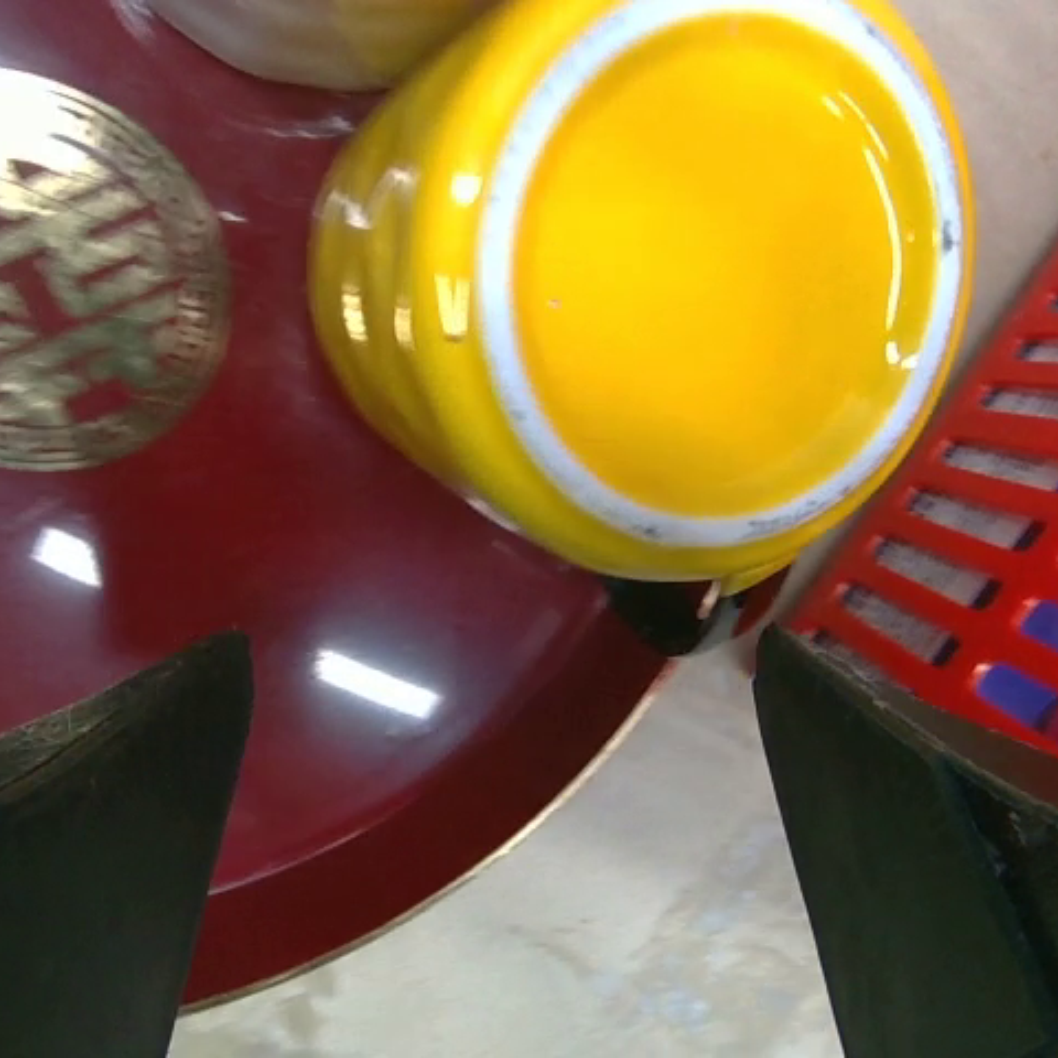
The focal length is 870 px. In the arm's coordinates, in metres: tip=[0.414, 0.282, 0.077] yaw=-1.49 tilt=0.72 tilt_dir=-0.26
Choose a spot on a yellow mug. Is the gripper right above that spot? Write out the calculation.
Yellow mug: pixel (668, 243)
Where the gripper would land: (440, 576)
Gap right in the picture ≈ 0.011 m
Gap up in the picture ≈ 0.061 m
Picture right, in the arm's axes = (cos(yaw), sin(yaw)) = (cos(-1.49), sin(-1.49)) = (0.081, -0.997)
Picture up, in the arm's axes = (-sin(yaw), cos(yaw)) = (0.997, 0.081)
Move = gap right · picture right + gap up · picture up = 0.011 · (0.081, -0.997) + 0.061 · (0.997, 0.081) = (0.062, -0.006) m
Goal = tip + move = (0.414, 0.282) + (0.062, -0.006) = (0.476, 0.276) m
Length of the move = √(0.062² + (-0.006)²) = 0.062 m
Lined up (within 0.02 m)? 0.062 ≥ 0.02, so no
